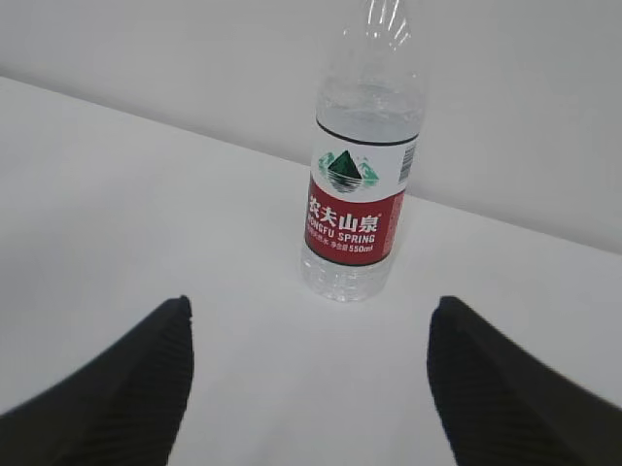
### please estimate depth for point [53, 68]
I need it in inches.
23.8

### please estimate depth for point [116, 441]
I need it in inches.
2.9

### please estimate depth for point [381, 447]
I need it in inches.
9.7

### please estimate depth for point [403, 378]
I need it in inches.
11.3

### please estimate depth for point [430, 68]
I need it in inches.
16.5

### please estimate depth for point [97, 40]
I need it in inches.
21.8

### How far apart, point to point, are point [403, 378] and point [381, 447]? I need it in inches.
1.9

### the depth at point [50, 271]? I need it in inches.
13.3

